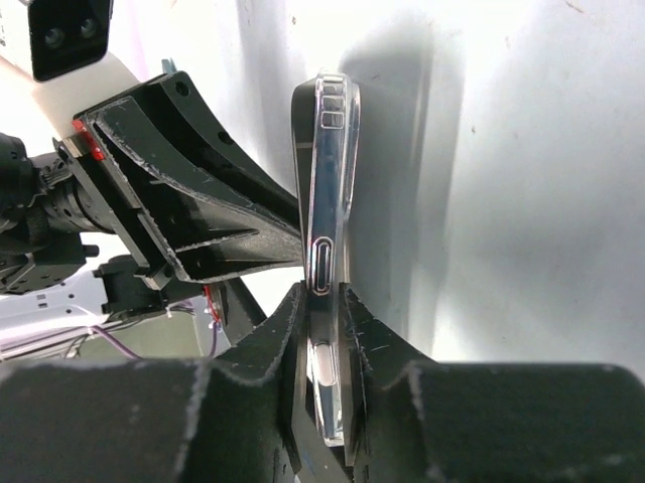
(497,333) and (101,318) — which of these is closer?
(497,333)

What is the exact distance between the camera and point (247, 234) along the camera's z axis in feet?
0.645

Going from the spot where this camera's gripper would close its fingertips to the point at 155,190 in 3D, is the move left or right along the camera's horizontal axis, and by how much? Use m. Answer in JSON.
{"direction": "left", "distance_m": 0.082}

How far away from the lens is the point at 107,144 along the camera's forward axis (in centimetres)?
17.3

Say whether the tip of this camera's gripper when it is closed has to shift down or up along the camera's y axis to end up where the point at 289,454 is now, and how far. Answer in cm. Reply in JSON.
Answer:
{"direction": "down", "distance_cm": 2.5}

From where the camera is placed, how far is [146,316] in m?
0.535

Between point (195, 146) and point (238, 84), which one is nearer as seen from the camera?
point (195, 146)

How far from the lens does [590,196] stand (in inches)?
3.66

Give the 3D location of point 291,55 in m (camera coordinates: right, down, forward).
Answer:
(-0.019, -0.099, 0.206)

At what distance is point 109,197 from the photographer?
0.635ft

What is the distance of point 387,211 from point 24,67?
16.9cm

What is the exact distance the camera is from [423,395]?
0.034 meters

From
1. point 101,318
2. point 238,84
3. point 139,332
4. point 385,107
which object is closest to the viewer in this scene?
point 385,107

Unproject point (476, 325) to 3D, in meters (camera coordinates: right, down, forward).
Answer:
(0.052, 0.028, 0.136)

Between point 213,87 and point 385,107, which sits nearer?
point 385,107

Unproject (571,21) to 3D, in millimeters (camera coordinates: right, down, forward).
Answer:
(55, -50, 87)

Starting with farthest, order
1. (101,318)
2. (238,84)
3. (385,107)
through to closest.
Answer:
(101,318) > (238,84) > (385,107)

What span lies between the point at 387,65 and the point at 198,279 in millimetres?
146

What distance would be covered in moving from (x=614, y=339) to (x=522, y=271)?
28 millimetres

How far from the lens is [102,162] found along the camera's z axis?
0.185 meters

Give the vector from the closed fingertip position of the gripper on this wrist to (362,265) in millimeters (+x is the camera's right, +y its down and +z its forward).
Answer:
(19, -6, 45)

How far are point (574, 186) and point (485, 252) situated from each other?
3.5 cm

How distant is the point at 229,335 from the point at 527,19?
520 mm

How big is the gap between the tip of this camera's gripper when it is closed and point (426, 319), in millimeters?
45

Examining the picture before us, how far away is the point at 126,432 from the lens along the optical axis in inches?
1.22

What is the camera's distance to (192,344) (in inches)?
42.61
